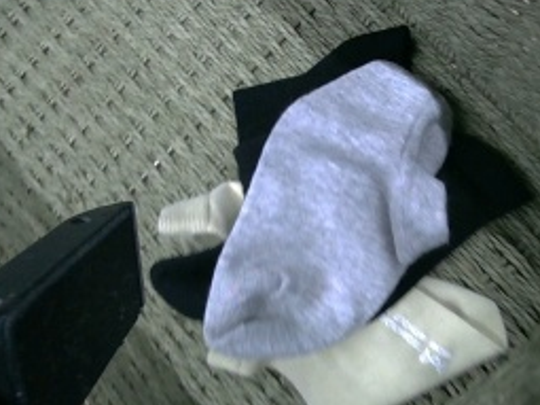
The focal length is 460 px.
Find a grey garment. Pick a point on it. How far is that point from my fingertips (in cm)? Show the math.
Where the fingertips would meet: at (355, 215), depth ≈ 11.2 cm
Grey garment: at (344, 217), depth ≈ 17.7 cm
Forward = object depth − fingertip depth = 17.7 − 11.2 = 6.5 cm
Right of the fingertips ≈ 0.1 cm
Down from the fingertips ≈ 0.5 cm
Distance = √(forward² + right² + down²) = √(6.5² + 0.1² + 0.5²) = 6.5 cm
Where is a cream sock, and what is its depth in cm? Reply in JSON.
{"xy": [439, 331], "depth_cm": 19.5}
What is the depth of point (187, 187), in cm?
24.3
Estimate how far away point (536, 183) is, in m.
0.209
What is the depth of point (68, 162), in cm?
25.7
